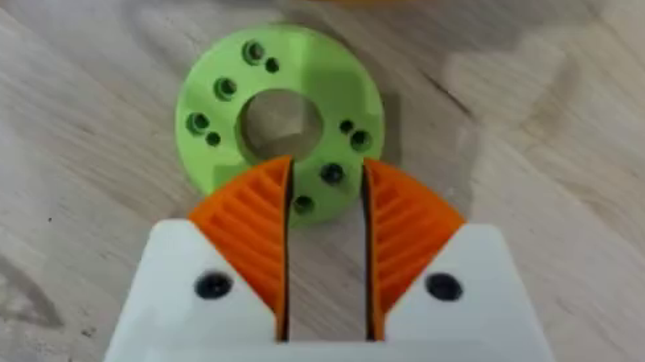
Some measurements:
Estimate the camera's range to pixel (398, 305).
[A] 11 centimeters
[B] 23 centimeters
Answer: A
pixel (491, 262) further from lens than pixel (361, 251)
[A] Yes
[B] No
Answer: B
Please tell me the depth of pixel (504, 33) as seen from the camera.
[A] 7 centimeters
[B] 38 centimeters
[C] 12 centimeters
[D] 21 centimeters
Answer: D
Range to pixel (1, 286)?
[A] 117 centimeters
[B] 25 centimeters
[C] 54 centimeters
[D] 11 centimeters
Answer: B
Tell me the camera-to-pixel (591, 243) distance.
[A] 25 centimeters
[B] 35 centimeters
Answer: A
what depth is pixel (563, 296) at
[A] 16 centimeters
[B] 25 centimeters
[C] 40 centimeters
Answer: B
